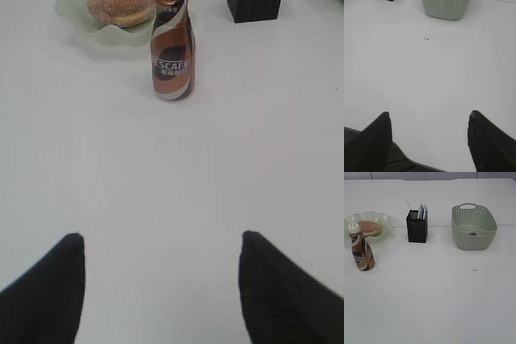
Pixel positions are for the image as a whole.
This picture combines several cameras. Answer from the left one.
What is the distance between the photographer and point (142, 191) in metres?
0.422

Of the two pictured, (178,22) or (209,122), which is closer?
(178,22)

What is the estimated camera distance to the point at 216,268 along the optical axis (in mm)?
367

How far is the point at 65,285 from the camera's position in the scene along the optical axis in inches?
3.84

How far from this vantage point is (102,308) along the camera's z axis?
0.346 metres

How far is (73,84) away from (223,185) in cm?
27.4

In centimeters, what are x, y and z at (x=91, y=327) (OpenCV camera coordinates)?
(-7.3, 14.0, 33.7)

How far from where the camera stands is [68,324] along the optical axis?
0.333 feet

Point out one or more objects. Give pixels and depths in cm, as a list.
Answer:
- coffee (172, 56): 44.8 cm

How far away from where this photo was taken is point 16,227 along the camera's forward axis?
0.398 meters

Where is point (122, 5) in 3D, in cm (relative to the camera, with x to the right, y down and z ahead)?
(-7.8, -26.2, 57.6)

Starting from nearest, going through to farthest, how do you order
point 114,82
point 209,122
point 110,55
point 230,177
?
point 230,177 < point 209,122 < point 114,82 < point 110,55

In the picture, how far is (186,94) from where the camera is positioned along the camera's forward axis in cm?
51.1

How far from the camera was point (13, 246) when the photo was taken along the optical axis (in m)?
0.384

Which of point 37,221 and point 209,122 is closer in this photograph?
point 37,221

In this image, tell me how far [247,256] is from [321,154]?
37.3cm

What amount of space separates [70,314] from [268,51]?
545mm

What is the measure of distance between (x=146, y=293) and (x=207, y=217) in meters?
0.101
